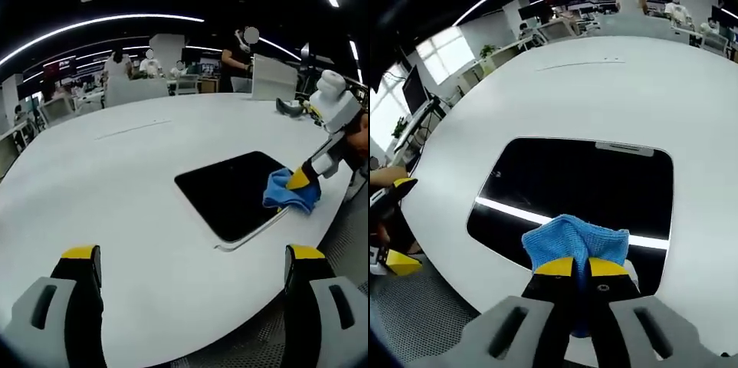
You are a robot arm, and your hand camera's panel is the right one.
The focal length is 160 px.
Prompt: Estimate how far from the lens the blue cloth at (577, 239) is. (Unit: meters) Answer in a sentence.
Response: Along the camera's viewing axis, the blue cloth at (577, 239) is 0.109 meters out.

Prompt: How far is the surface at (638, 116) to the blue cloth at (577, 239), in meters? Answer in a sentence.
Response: The vector from the surface at (638, 116) to the blue cloth at (577, 239) has a length of 0.198 meters.

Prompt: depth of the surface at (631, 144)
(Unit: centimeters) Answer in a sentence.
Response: The surface at (631, 144) appears at a camera distance of 17.2 centimeters.

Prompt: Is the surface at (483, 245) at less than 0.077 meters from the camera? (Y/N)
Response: N

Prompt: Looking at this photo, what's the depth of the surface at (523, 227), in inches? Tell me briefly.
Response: The surface at (523, 227) is at a depth of 6.4 inches.

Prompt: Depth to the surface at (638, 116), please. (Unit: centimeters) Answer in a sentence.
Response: Relative to the camera, the surface at (638, 116) sits at a depth of 19.9 centimeters.

